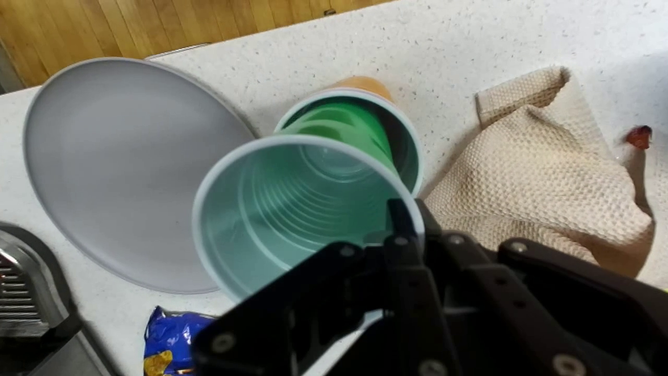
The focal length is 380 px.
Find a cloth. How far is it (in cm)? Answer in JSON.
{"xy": [536, 186], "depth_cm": 29.9}
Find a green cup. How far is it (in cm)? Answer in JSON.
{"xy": [295, 192], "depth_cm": 21.9}
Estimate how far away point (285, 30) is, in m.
0.310
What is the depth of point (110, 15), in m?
1.045
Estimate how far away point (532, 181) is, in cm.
30.0
